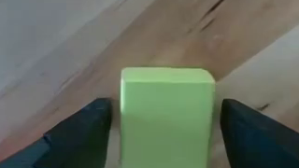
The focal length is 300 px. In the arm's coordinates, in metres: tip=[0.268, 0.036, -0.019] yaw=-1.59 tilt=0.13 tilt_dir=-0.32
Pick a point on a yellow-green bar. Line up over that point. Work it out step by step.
Yellow-green bar: pixel (165, 135)
Spot straight below the gripper: (170, 114)
Gap right in the image ≈ -0.004 m
Gap up in the image ≈ 0.000 m
Image right, in the arm's axes = (cos(yaw), sin(yaw)) = (cos(-1.59), sin(-1.59)) = (-0.019, -1.000)
Image up, in the arm's axes = (-sin(yaw), cos(yaw)) = (1.000, -0.019)
Move = gap right × image right + gap up × image up = -0.004 × (-0.019, -1.000) + 0.000 × (1.000, -0.019) = (0.000, 0.004) m
New position = tip + move = (0.268, 0.036) + (0.000, 0.004) = (0.268, 0.040) m
Distance to move = √(0.000² + 0.004²) = 0.004 m
Lined up before moving (within 0.02 m)? 0.004 < 0.02, so yes
